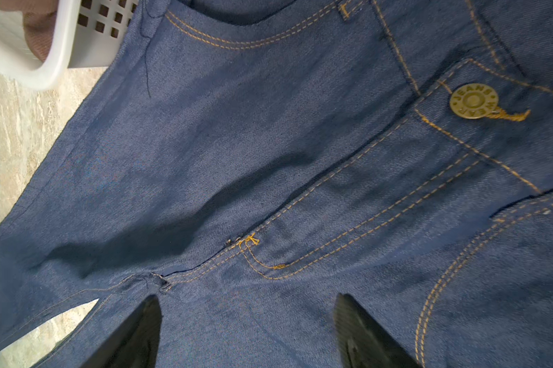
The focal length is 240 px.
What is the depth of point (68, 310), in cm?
35.6
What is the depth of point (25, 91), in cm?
34.1
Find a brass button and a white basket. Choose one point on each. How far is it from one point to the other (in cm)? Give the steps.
Brass button: at (472, 100), depth ≈ 13.8 cm
White basket: at (61, 39), depth ≈ 14.6 cm
Offset across the image ≈ 25.0 cm
Depth offset = 14.6 − 13.8 = 0.8 cm
Distance = √(offset across the image² + depth offset²) = √(25.0² + 0.8²) = 25.0 cm
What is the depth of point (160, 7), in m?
0.189
